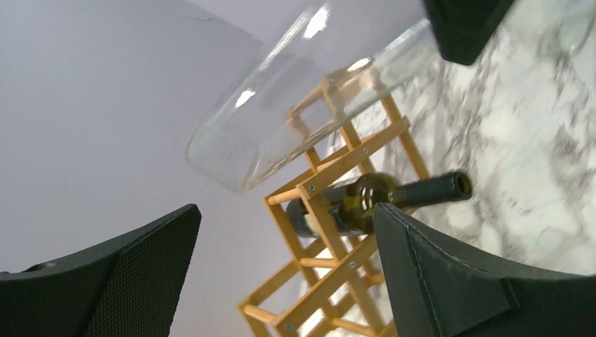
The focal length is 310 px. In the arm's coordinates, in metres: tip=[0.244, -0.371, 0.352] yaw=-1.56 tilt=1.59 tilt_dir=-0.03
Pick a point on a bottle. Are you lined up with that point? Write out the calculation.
Bottle: pixel (353, 196)
Spot straight below the gripper: right of the image
Gap right in the image ~ -0.101 m
Gap up in the image ~ 0.135 m
Image right, in the arm's axes = (cos(yaw), sin(yaw)) = (cos(-1.56), sin(-1.56)) = (0.011, -1.000)
Image up, in the arm's axes = (-sin(yaw), cos(yaw)) = (1.000, 0.011)
Move = gap right * image right + gap up * image up = -0.101 * (0.011, -1.000) + 0.135 * (1.000, 0.011) = (0.134, 0.102) m
Goal = tip + move = (0.244, -0.371) + (0.134, 0.102) = (0.378, -0.269) m
Length of the move = sqrt(0.134**2 + 0.102**2) = 0.168 m
Lined up (within 0.02 m)? 0.168 >= 0.02, so no
